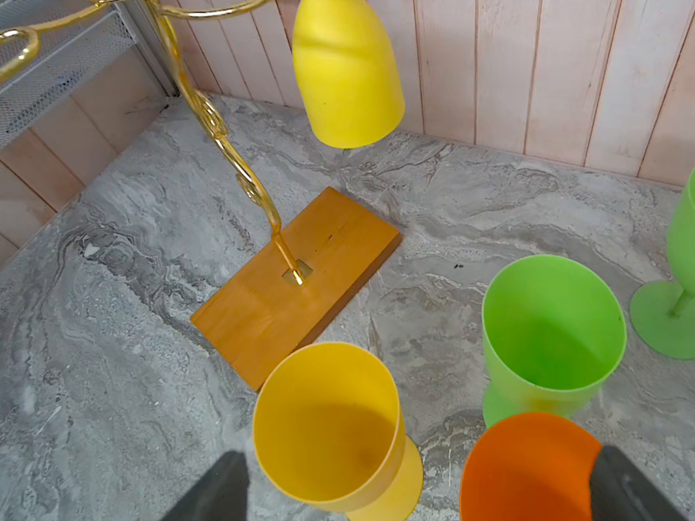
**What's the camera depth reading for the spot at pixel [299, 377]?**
The distance from the camera to the spot at pixel [299, 377] comes out to 29.6 cm.

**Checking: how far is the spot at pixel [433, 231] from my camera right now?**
From where the picture was taken, the spot at pixel [433, 231] is about 51.1 cm away.

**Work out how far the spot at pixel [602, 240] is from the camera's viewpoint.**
The distance from the camera to the spot at pixel [602, 240] is 44.5 cm.

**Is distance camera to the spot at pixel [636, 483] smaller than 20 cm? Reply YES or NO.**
YES.

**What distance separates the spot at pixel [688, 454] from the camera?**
The depth of the spot at pixel [688, 454] is 33.0 cm.

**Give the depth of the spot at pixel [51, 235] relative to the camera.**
The spot at pixel [51, 235] appears at a camera distance of 67.8 cm.

